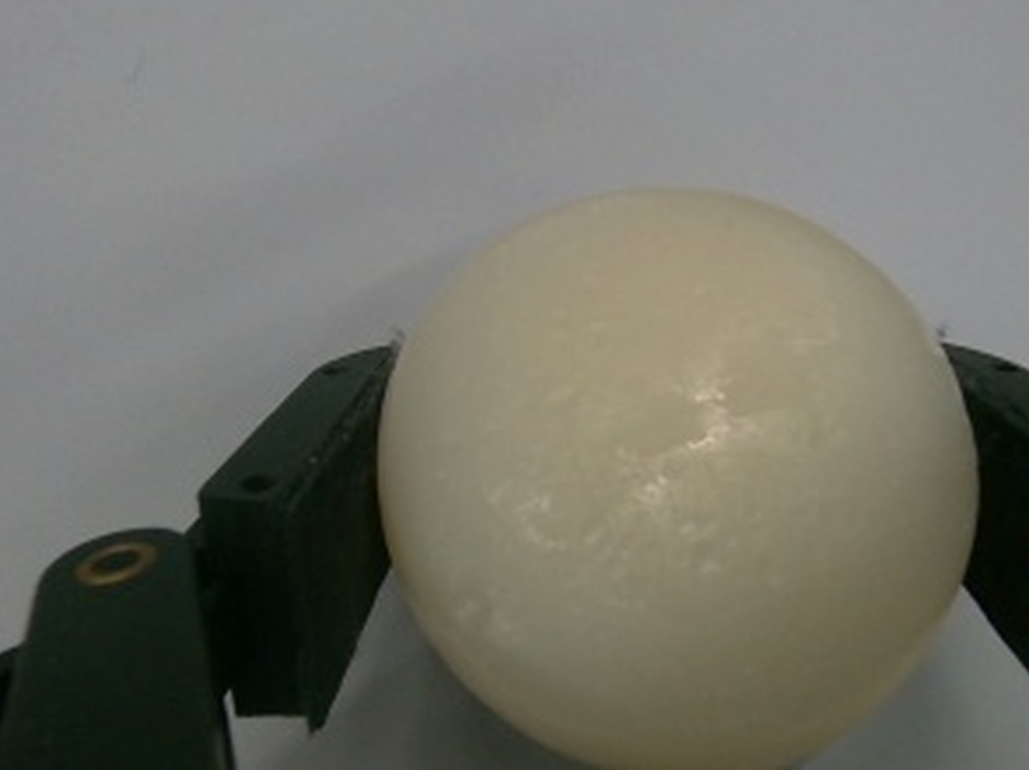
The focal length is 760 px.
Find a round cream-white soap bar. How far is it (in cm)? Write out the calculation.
Position in the image: (680, 463)
Edges: (379, 479), (974, 479)
Size in the image = 974 - 379 = 595 px
True size ≈ 6.0 cm
Depth = focal length × true size / size in the image = 760 × 6.0 / 595 = 7.7 cm
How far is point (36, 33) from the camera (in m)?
0.148
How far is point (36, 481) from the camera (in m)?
0.110
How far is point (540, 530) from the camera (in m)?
0.069
